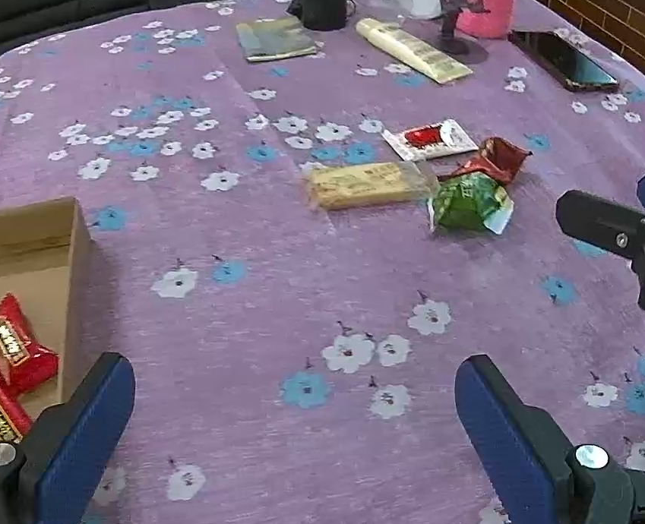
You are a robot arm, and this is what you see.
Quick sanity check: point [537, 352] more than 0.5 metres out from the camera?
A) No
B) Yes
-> A) No
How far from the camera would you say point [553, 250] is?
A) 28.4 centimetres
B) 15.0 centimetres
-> A) 28.4 centimetres
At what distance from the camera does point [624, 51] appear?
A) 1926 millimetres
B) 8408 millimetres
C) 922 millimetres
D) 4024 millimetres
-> C) 922 millimetres
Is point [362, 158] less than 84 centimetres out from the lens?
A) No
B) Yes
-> B) Yes
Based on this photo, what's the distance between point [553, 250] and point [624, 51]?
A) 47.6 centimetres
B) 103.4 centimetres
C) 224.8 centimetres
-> B) 103.4 centimetres
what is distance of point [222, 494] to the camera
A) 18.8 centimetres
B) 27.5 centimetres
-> A) 18.8 centimetres
